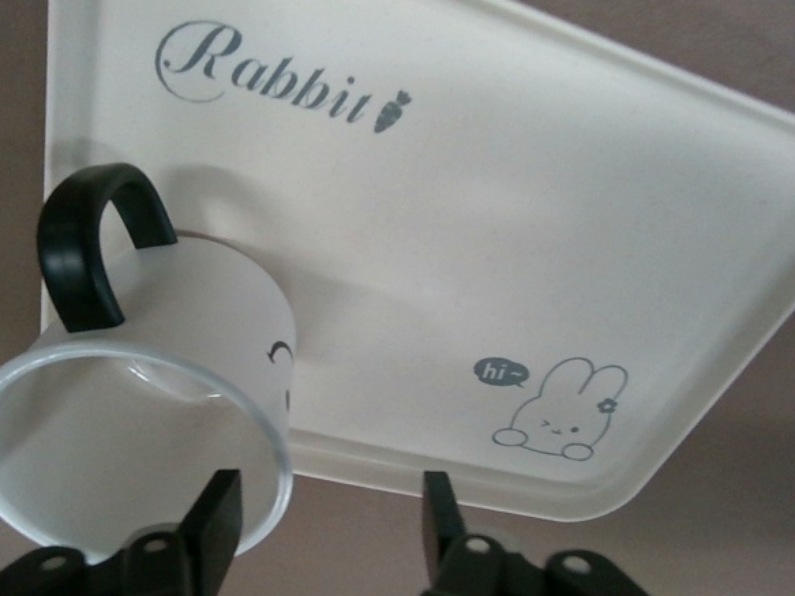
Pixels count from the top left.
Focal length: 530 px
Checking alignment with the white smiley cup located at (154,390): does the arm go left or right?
Left
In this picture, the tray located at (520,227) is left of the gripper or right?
Right
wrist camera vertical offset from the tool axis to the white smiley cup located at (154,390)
Up 2.3 centimetres
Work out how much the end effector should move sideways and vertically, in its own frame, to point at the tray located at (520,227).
Right 7.4 centimetres / up 9.3 centimetres
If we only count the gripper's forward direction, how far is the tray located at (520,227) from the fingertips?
5.9 centimetres
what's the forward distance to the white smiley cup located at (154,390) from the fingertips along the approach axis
7.2 centimetres
